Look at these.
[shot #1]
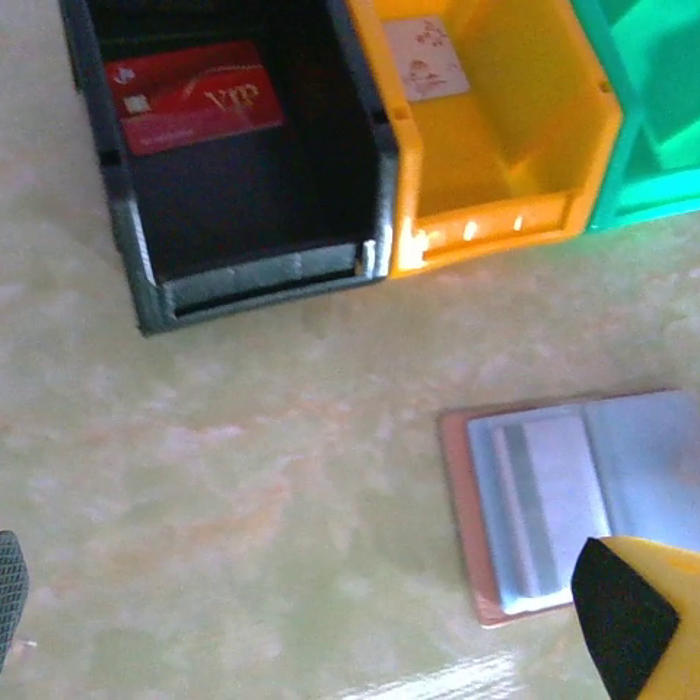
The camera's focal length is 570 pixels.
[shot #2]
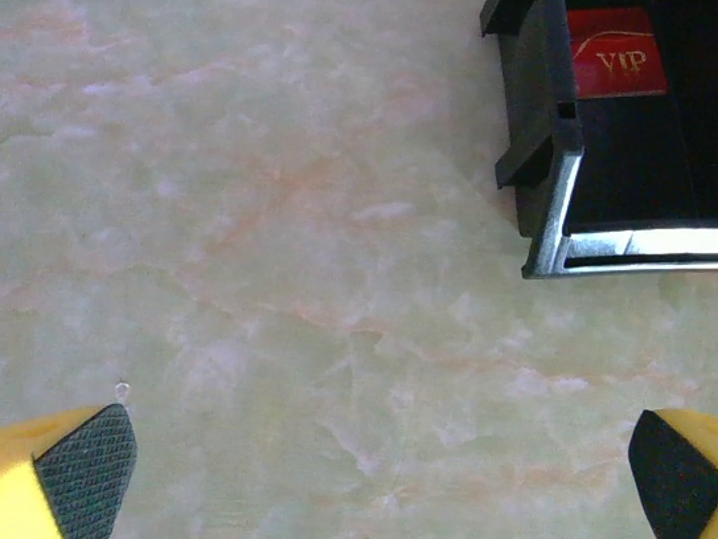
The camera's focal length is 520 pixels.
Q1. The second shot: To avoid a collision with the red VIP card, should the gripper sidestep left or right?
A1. Left.

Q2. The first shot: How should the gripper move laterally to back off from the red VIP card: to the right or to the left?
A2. Right.

